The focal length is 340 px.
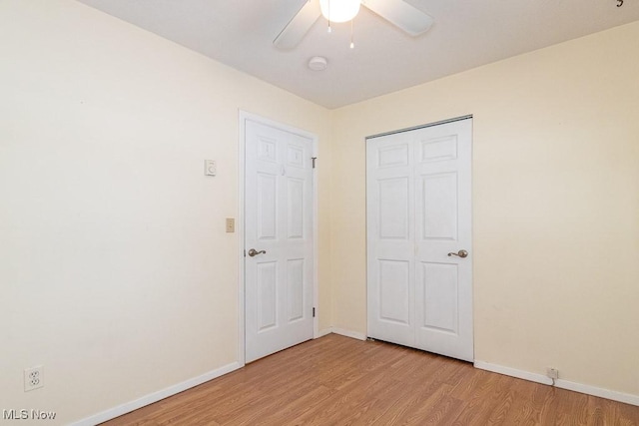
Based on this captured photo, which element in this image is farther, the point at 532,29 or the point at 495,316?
the point at 495,316

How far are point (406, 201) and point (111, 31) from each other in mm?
2671

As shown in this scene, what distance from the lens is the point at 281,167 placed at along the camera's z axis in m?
3.28

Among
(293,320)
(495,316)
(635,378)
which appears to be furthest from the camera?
(293,320)

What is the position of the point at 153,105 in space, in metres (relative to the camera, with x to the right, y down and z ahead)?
(-1.16, -0.75, 2.35)

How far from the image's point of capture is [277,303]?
3.20 m

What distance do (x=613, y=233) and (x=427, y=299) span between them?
4.80ft

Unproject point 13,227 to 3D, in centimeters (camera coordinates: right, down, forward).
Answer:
(-161, 8, 177)

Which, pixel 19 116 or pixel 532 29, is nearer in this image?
pixel 19 116

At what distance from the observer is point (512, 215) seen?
2680 mm

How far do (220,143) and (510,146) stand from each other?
2.35 m

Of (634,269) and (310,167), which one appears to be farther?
(310,167)

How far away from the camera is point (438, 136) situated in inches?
122

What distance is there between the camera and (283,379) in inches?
103

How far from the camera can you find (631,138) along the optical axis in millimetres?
2246

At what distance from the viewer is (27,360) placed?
180 centimetres

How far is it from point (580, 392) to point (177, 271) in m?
2.98

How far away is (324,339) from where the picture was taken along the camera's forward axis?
3561mm

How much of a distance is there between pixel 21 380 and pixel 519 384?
3170 mm

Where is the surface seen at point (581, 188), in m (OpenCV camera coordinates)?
(1.87, -0.18, 2.40)

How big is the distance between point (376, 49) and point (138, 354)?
108 inches

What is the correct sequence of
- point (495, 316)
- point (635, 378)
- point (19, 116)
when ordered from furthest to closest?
point (495, 316) > point (635, 378) > point (19, 116)

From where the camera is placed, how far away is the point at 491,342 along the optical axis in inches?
108
